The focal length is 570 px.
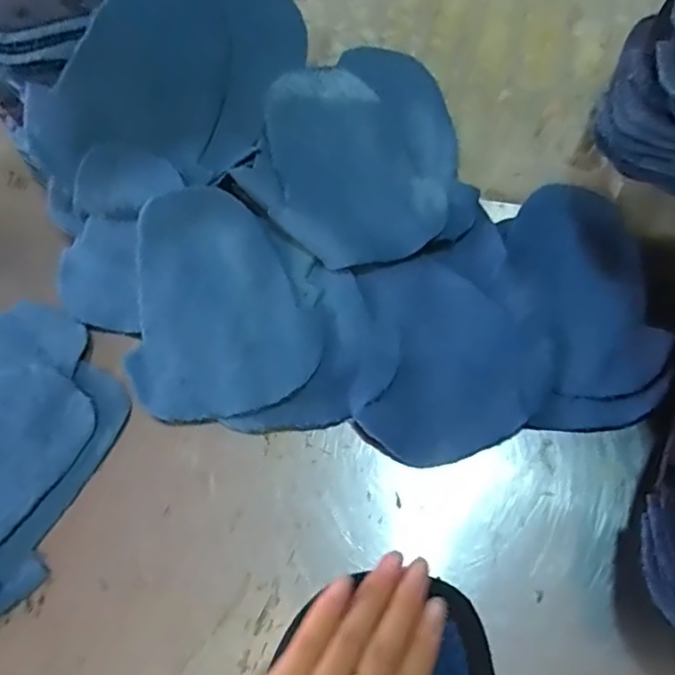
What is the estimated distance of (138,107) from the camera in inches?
14.65

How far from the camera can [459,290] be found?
0.364 meters

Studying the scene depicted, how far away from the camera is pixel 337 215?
1.265 feet

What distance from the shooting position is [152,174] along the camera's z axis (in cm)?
37.8

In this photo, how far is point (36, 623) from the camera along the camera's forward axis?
0.952 ft

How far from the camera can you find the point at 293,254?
38.1 centimetres

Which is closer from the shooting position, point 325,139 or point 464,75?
point 325,139

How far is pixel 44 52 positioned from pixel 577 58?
0.397 metres

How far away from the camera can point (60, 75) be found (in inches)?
13.86

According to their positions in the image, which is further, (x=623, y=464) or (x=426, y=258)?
(x=426, y=258)

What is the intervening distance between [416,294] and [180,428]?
0.168m

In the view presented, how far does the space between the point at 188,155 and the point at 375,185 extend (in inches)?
5.18

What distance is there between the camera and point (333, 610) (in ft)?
0.903

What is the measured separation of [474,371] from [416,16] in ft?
1.143

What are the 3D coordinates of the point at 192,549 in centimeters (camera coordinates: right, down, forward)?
(-7.8, 11.4, 30.5)

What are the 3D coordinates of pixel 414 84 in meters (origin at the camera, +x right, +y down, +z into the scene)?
(0.055, -0.181, 0.406)

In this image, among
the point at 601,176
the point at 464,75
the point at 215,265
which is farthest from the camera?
the point at 464,75

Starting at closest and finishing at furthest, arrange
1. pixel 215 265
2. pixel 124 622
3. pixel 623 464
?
pixel 124 622 < pixel 623 464 < pixel 215 265

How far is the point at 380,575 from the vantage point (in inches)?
11.16

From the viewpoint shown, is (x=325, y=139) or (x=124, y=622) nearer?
(x=124, y=622)

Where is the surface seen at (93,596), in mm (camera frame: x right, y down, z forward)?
(-126, 134, 294)

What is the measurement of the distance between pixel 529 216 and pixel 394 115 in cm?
11.9

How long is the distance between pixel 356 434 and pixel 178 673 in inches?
5.91
